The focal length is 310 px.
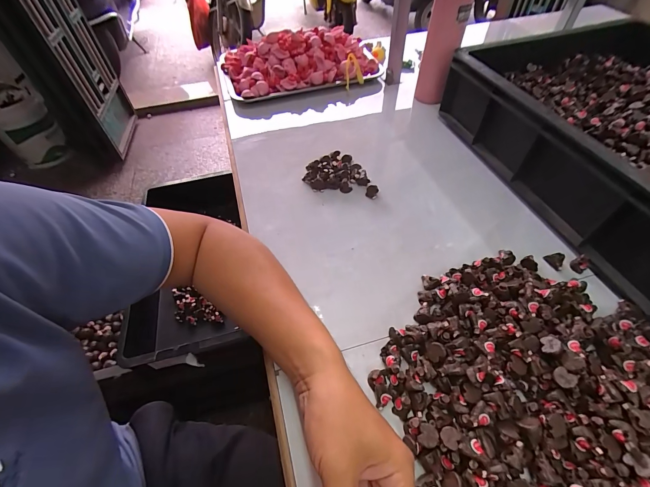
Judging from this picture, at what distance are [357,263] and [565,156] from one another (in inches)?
11.61

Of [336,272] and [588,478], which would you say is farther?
[336,272]

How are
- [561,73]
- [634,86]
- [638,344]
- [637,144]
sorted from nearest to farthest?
[638,344], [637,144], [634,86], [561,73]

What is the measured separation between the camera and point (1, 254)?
8.11 inches

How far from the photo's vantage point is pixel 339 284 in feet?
1.341

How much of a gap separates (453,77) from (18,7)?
163.2cm

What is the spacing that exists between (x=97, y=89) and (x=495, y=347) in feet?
6.702

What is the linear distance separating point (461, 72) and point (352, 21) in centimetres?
208.6

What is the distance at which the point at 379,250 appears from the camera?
1.436 ft

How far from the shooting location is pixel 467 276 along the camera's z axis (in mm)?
380

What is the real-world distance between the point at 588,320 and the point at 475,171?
0.256 m

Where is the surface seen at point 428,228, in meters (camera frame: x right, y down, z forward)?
(0.148, -0.021, 0.449)

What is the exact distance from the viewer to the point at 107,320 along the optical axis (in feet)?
2.582

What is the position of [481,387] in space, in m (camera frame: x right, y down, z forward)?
(0.152, 0.140, 0.304)

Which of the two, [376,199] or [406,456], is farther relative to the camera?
[376,199]

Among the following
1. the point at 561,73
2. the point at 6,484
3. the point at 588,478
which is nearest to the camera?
the point at 6,484

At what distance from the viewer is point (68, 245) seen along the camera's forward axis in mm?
246

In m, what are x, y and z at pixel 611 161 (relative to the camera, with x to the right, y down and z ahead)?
(0.319, -0.091, 0.348)

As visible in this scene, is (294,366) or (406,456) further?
(294,366)

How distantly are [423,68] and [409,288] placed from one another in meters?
0.470

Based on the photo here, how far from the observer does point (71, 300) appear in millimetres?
247

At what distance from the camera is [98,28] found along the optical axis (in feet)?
6.794

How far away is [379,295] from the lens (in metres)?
0.396
